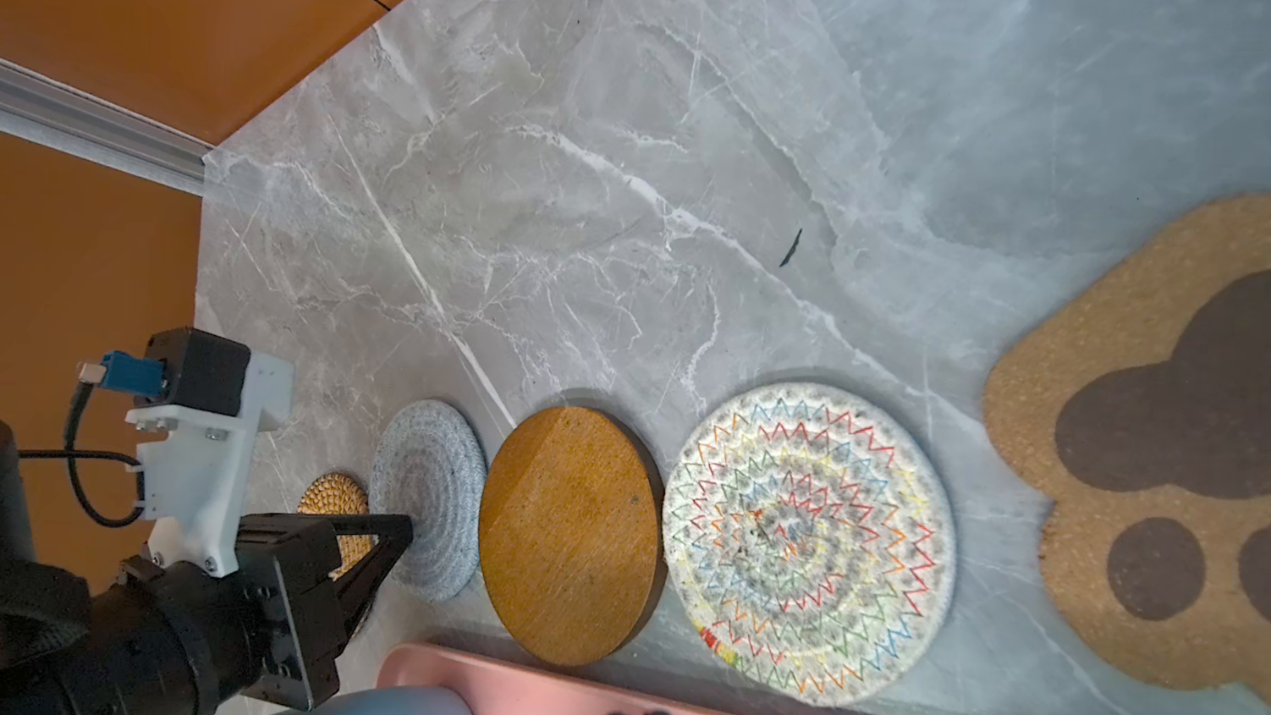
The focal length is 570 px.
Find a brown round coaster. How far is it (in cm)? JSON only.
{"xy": [574, 568], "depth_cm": 25.4}
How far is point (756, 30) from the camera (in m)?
0.236
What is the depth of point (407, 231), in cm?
36.6
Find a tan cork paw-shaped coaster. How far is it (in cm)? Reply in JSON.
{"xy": [1239, 409], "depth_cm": 14.4}
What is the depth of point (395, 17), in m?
0.394
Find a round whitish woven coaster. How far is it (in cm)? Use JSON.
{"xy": [805, 514], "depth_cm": 20.3}
